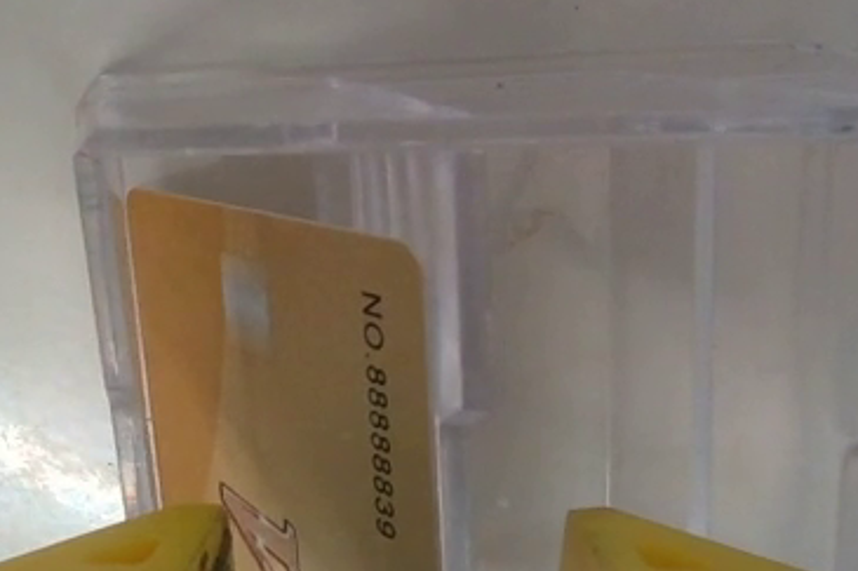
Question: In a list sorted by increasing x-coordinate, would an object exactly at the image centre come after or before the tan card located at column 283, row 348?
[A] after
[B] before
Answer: A

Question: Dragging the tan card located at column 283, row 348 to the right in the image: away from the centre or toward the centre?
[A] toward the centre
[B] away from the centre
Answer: A

